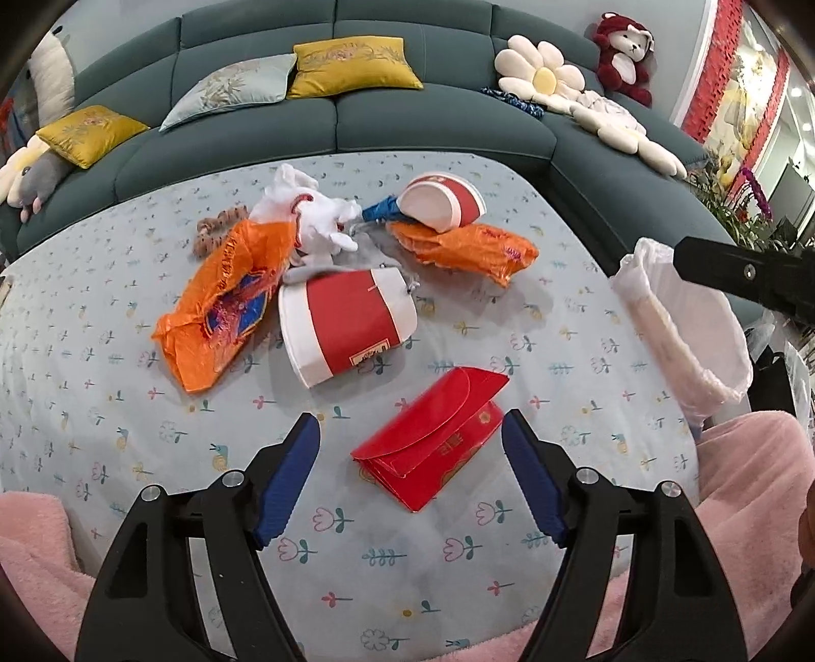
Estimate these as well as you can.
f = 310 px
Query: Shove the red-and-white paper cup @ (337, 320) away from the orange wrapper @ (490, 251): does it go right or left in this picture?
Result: left
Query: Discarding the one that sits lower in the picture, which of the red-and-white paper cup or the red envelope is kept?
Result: the red-and-white paper cup
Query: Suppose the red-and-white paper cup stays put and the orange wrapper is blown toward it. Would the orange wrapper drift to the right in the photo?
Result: no
